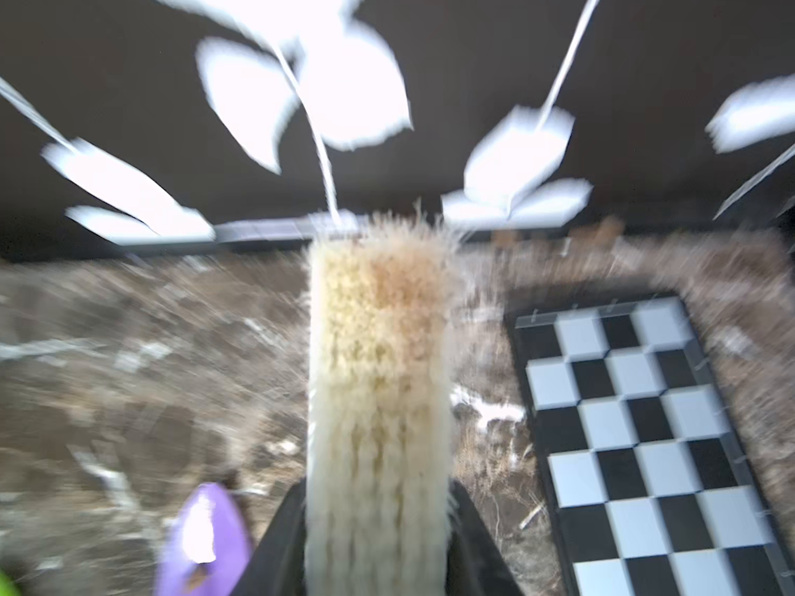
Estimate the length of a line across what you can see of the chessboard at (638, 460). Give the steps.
Actual size ~ 14.6 cm
Edge pixels: (543, 482), (737, 439)
Size in pixels = sqrt((737 - 543)**2 + (482 - 439)**2) = 199 px
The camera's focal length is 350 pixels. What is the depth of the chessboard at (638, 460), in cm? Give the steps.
Depth = focal length * actual size / size in pixels = 350 * 14.6 / 199 = 25.7 cm
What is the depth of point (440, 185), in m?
0.33
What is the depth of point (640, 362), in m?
0.28
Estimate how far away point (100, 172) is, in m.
0.32
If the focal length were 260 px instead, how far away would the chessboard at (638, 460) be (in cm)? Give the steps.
Depth = focal length * actual size / size in pixels = 260 * 14.6 / 199 = 19.1 cm
